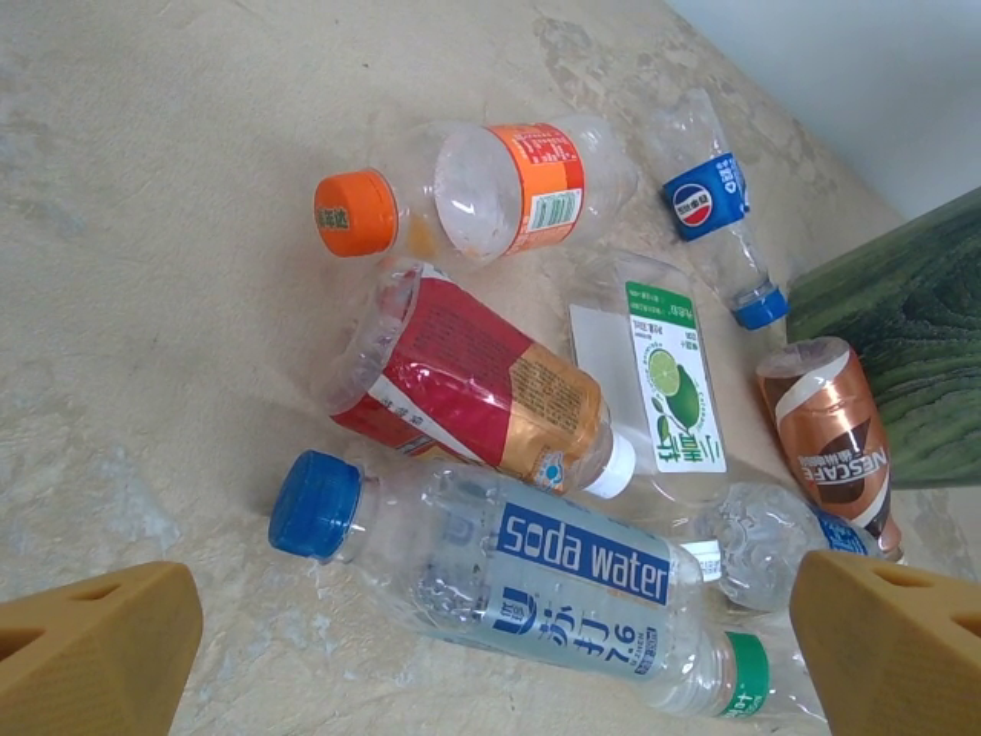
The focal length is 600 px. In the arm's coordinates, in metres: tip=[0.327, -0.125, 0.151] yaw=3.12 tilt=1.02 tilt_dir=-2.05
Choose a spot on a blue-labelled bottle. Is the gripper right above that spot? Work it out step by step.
Blue-labelled bottle: pixel (705, 200)
Where the gripper would land: (252, 602)
Offset right in the picture ≈ 0.227 m
Offset up in the picture ≈ 0.239 m
Picture right, in the arm's axes = (cos(yaw), sin(yaw)) = (cos(3.12), sin(3.12)) = (-1.000, 0.022)
Picture up, in the arm's axes = (-sin(yaw), cos(yaw)) = (-0.022, -1.000)
Move = offset right × picture right + offset up × picture up = 0.227 × (-1.000, 0.022) + 0.239 × (-0.022, -1.000) = (-0.232, -0.234) m
Target = tip + move = (0.327, -0.125) + (-0.232, -0.234) = (0.095, -0.359) m
Distance to move = √((-0.232)² + (-0.234)²) = 0.330 m
Lined up (within 0.02 m)? 0.330 ≥ 0.02, so no
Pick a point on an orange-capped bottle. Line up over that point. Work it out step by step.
Orange-capped bottle: pixel (460, 192)
Where the gripper would land: (252, 602)
Offset right in the picture ≈ 0.041 m
Offset up in the picture ≈ 0.148 m
Picture right, in the arm's axes = (cos(yaw), sin(yaw)) = (cos(3.12), sin(3.12)) = (-1.000, 0.022)
Picture up, in the arm's axes = (-sin(yaw), cos(yaw)) = (-0.022, -1.000)
Move = offset right × picture right + offset up × picture up = 0.041 × (-1.000, 0.022) + 0.148 × (-0.022, -1.000) = (-0.044, -0.147) m
Target = tip + move = (0.327, -0.125) + (-0.044, -0.147) = (0.283, -0.272) m
Distance to move = √((-0.044)² + (-0.147)²) = 0.153 m
Lined up before moving (within 0.02 m)? 0.153 ≥ 0.02, so no
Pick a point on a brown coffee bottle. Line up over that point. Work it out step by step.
Brown coffee bottle: pixel (820, 445)
Where the gripper would land: (252, 602)
Offset right in the picture ≈ 0.307 m
Offset up in the picture ≈ 0.094 m
Picture right, in the arm's axes = (cos(yaw), sin(yaw)) = (cos(3.12), sin(3.12)) = (-1.000, 0.022)
Picture up, in the arm's axes = (-sin(yaw), cos(yaw)) = (-0.022, -1.000)
Move = offset right × picture right + offset up × picture up = 0.307 × (-1.000, 0.022) + 0.094 × (-0.022, -1.000) = (-0.309, -0.087) m
Target = tip + move = (0.327, -0.125) + (-0.309, -0.087) = (0.018, -0.212) m
Distance to move = √((-0.309)² + (-0.087)²) = 0.321 m
Lined up before moving (within 0.02 m)? 0.321 ≥ 0.02, so no
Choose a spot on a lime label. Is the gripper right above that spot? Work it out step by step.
Lime label: pixel (669, 376)
Where the gripper would land: (252, 602)
Offset right in the picture ≈ 0.168 m
Offset up in the picture ≈ 0.105 m
Picture right, in the arm's axes = (cos(yaw), sin(yaw)) = (cos(3.12), sin(3.12)) = (-1.000, 0.022)
Picture up, in the arm's axes = (-sin(yaw), cos(yaw)) = (-0.022, -1.000)
Move = offset right × picture right + offset up × picture up = 0.168 × (-1.000, 0.022) + 0.105 × (-0.022, -1.000) = (-0.170, -0.101) m
Target = tip + move = (0.327, -0.125) + (-0.170, -0.101) = (0.157, -0.226) m
Distance to move = √((-0.170)² + (-0.101)²) = 0.198 m
Lined up (within 0.02 m)? 0.198 ≥ 0.02, so no
